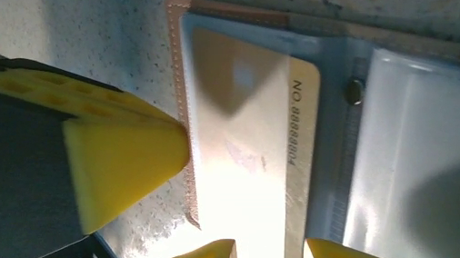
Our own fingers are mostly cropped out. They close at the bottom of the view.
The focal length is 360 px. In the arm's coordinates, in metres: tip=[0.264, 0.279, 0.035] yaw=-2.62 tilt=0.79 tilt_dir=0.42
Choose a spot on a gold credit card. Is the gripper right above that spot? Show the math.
Gold credit card: pixel (255, 107)
Spot straight below the gripper: (309, 228)
Error right in the picture ≈ -0.021 m
Error up in the picture ≈ 0.032 m
Picture right, in the arm's axes = (cos(yaw), sin(yaw)) = (cos(-2.62), sin(-2.62)) = (-0.867, -0.498)
Picture up, in the arm's axes = (-sin(yaw), cos(yaw)) = (0.498, -0.867)
Move = error right × picture right + error up × picture up = -0.021 × (-0.867, -0.498) + 0.032 × (0.498, -0.867) = (0.034, -0.017) m
New position = tip + move = (0.264, 0.279) + (0.034, -0.017) = (0.298, 0.262) m
Length of the move = √(0.034² + (-0.017)²) = 0.038 m
Lined up (within 0.02 m)? 0.038 ≥ 0.02, so no
